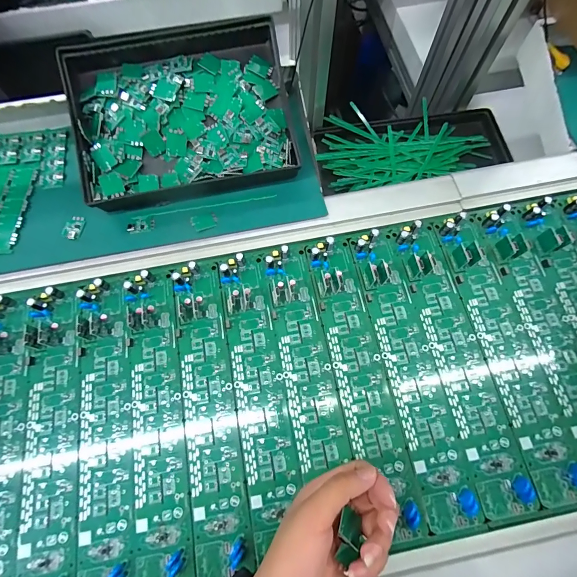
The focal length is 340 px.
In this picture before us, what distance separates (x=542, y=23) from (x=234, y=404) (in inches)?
22.35

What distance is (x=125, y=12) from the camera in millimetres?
455

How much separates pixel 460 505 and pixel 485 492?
2.5cm

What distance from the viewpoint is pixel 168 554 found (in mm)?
281

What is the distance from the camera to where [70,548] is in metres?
0.283

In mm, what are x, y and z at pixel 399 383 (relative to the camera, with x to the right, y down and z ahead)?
(105, 90, 325)

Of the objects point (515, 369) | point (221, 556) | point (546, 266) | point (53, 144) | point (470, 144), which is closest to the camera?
point (221, 556)

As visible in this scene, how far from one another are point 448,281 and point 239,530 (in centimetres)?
30.5

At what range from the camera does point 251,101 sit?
385mm

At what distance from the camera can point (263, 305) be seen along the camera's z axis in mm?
353

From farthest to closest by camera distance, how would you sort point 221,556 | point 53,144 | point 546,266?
point 53,144
point 546,266
point 221,556

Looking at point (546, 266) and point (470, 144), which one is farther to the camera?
point (470, 144)

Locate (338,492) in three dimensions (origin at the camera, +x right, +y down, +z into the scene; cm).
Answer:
(3.3, 13.5, 22.7)

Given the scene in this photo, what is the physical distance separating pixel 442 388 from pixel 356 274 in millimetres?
136

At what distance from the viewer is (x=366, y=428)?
0.311 m

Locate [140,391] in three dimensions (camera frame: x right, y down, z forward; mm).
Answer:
(-142, 99, 326)

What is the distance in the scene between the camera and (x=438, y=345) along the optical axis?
0.336 metres

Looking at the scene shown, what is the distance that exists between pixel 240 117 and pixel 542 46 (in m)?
0.378

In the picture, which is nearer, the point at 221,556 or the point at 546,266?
the point at 221,556

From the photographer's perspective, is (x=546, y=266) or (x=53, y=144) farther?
(x=53, y=144)

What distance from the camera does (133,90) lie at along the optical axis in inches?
14.74

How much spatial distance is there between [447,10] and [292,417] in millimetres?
622

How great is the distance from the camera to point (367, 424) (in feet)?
1.024
